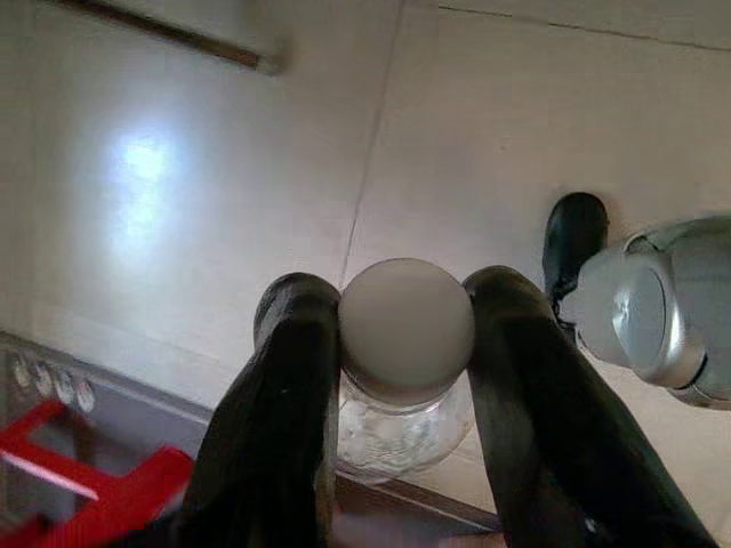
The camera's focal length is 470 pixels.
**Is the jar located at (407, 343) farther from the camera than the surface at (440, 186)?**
No

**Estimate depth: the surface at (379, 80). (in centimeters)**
Roughly 64.3 centimeters

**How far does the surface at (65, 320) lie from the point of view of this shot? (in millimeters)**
Roughly 914 millimeters

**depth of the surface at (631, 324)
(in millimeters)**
Roughly 273 millimeters

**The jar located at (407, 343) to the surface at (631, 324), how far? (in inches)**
Roughly 9.5 inches

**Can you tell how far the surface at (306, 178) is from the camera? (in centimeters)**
Roughly 69.9 centimeters

